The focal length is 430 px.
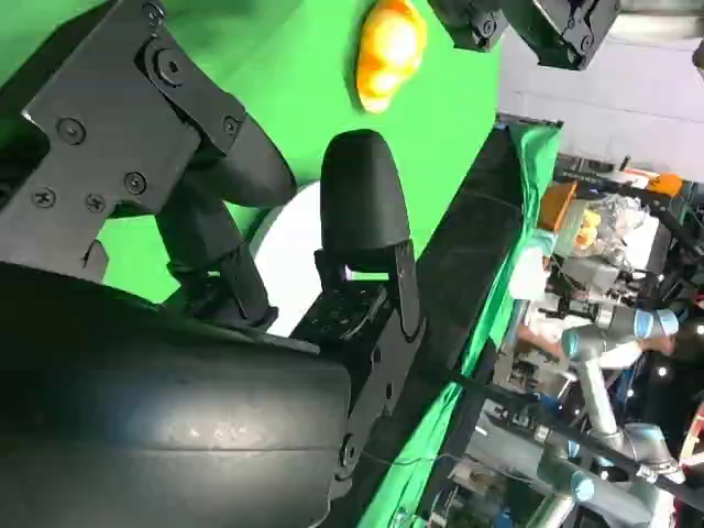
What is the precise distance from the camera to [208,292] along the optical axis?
139mm
